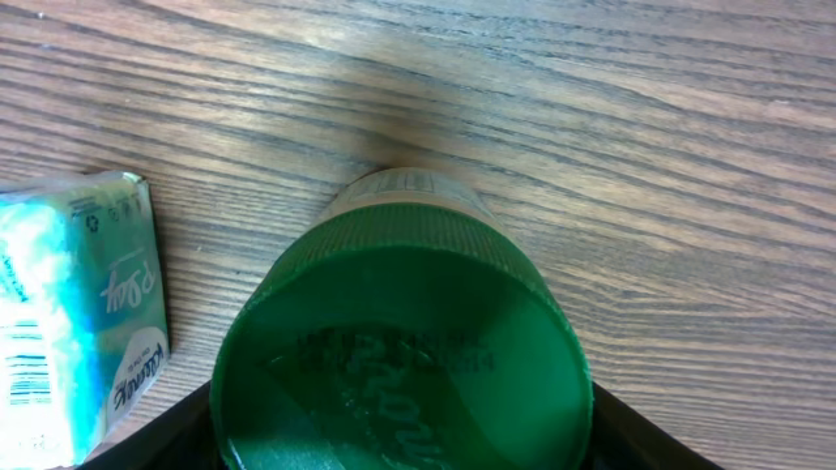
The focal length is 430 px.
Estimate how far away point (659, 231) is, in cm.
15.0
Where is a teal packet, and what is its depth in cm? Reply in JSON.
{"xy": [82, 308], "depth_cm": 11.0}
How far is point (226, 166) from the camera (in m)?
0.143
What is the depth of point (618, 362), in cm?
16.4
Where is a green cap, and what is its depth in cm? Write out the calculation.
Location: (401, 364)
Edge pixels: (237, 319), (564, 319)
Size in the image = 564 - 237 = 327 px
Real size ≈ 5.2 cm
Distance = focal length * real size / size in the image = 430 * 5.2 / 327 = 6.8 cm
